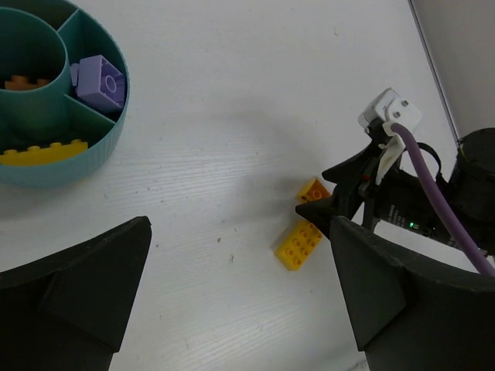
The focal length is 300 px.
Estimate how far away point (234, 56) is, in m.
0.427
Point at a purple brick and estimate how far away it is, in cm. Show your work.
Location: (100, 89)
Edge pixels: (98, 110), (105, 57)
Apparent span = √((105 - 98)² + (110 - 57)²) = 53 px
True span ≈ 4.1 cm
Distance from the camera = focal length × true span / apparent span = 300 × 4.1 / 53 = 23.2 cm
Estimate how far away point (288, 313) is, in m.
0.375
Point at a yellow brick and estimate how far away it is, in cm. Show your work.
Location: (298, 246)
Edge pixels: (283, 264), (314, 226)
Apparent span = √((314 - 283)² + (264 - 226)²) = 49 px
True span ≈ 6.6 cm
Distance from the camera = focal length × true span / apparent span = 300 × 6.6 / 49 = 40.4 cm
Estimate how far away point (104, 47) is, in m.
0.259
